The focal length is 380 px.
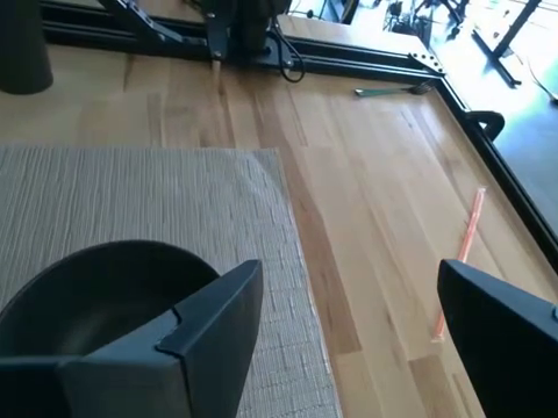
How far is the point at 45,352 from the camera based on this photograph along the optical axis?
11.12 inches

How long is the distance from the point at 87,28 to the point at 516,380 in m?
0.644

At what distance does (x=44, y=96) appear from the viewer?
1.570 feet

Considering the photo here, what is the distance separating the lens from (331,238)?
0.436 m

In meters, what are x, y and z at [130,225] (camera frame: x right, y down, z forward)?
(-0.147, 0.017, 0.394)

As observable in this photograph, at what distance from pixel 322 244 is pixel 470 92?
2752 mm

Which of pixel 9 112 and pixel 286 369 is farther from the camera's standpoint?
pixel 9 112

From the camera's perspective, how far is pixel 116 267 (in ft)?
0.986

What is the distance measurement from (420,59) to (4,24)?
2.114ft

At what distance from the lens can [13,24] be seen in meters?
0.413

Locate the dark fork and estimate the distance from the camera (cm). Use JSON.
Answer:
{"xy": [390, 88], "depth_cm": 66.8}

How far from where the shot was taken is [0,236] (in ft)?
1.191

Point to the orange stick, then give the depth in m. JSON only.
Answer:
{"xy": [474, 221], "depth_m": 0.503}

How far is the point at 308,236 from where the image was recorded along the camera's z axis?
43.2 centimetres

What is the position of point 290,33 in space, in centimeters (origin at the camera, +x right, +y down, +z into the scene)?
(2.2, -32.0, 68.4)

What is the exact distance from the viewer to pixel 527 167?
87.15 inches

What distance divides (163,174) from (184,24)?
0.302m

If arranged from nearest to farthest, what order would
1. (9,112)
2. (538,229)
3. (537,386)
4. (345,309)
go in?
(537,386)
(345,309)
(9,112)
(538,229)

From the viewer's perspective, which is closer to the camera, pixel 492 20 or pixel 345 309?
pixel 345 309
